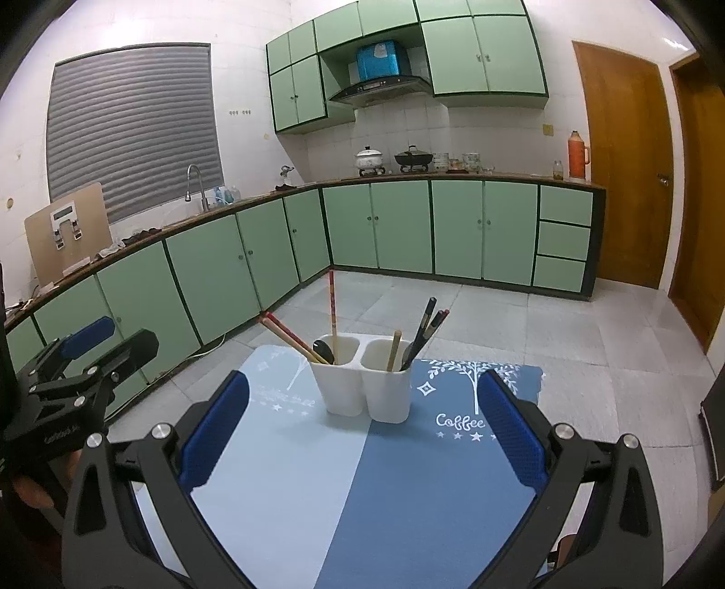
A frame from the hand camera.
distance from point (324, 143) to point (488, 296)? Report lengths in m.
Answer: 2.17
Verify: point (324, 143) has smaller depth from the camera than point (171, 407). Return a boolean.
Answer: false
Please report the distance between the lens and point (284, 79). Report lengths in m.
Answer: 1.92
How far do you reckon point (241, 142) is from point (142, 273)? Report lengths in m.
Answer: 1.52
How far away from the viewer does point (388, 493) sit? Report lengths in m.
Answer: 0.30
Along the viewing direction, how far away is point (241, 142)? Report lengths in m.
Answer: 1.99
Of point (142, 273) and point (488, 296), which sits deeper in the scene?
Answer: point (488, 296)
